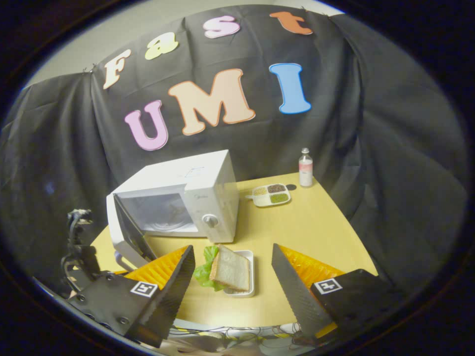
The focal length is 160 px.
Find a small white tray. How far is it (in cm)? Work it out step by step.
Location: (261, 199)
Edges: (249, 198), (288, 192)
Apparent size = √((288 - 249)² + (198 - 192)²) = 39 px
Actual size ≈ 17.4 cm
Depth = focal length × actual size / apparent size = 160 × 17.4 / 39 = 71.4 cm
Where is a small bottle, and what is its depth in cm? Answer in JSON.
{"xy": [305, 162], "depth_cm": 61.2}
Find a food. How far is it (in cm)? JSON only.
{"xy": [230, 265], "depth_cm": 30.9}
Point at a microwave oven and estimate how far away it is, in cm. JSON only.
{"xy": [198, 196], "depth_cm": 38.7}
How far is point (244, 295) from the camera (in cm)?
27.0
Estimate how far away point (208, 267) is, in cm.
27.6
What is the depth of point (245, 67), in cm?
53.7
